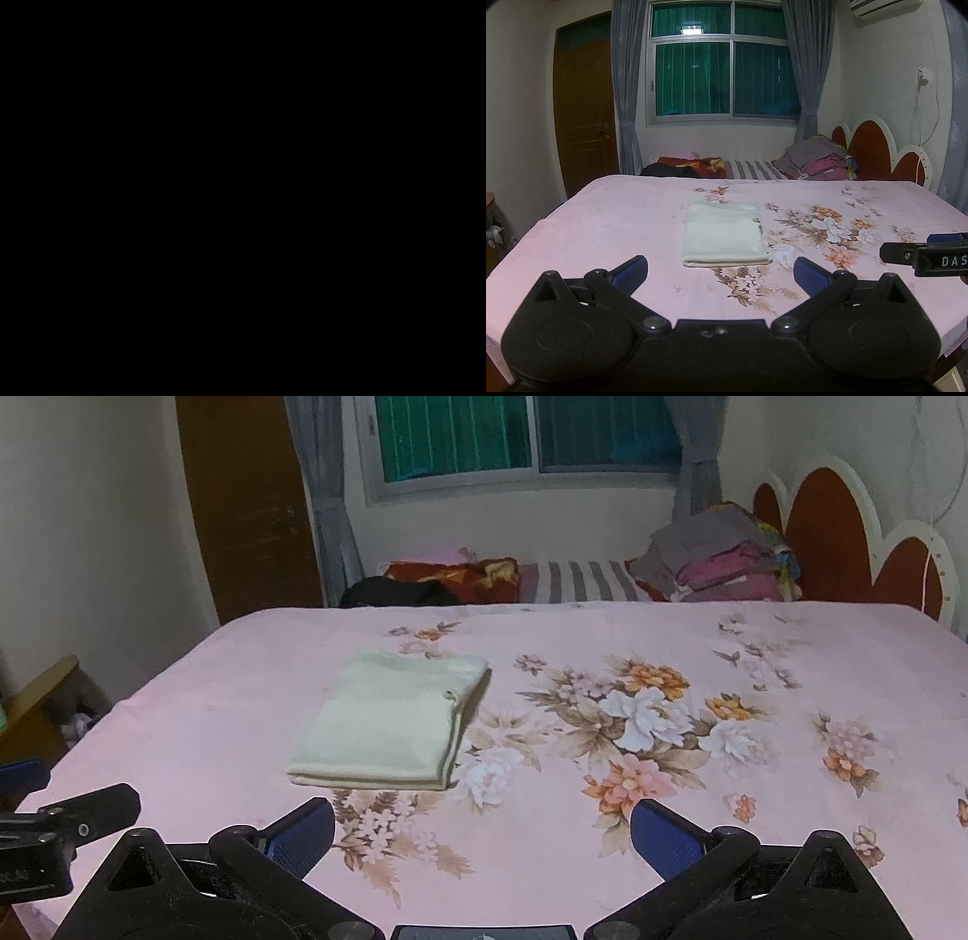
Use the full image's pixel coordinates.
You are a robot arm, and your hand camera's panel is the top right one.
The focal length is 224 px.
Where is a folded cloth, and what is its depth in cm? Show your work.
Location: (723, 237)
Endpoints: (683, 232), (761, 232)
Size in the image = 761 - 683 = 78 px
True size: about 17.7 cm
Distance from the camera = focal length * true size / size in the image = 224 * 17.7 / 78 = 50.8 cm
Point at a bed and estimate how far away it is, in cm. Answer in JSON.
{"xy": [606, 217], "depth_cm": 58.5}
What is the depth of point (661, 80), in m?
1.928
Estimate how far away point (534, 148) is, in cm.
168.7
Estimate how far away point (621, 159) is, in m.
2.010
